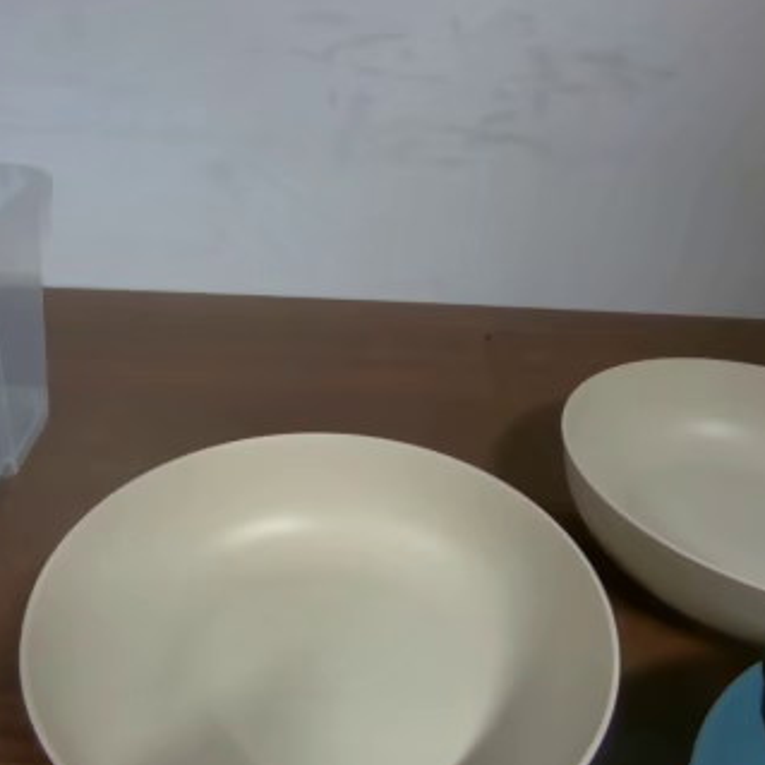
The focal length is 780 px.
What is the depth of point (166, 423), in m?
0.454
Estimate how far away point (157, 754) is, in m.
0.267
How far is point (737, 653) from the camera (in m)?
0.324
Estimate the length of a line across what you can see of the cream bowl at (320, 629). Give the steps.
Physical size ≈ 19.9 cm
Opposite edges: (22, 627), (615, 627)
Size in pixels = 615 − 22 = 593 px
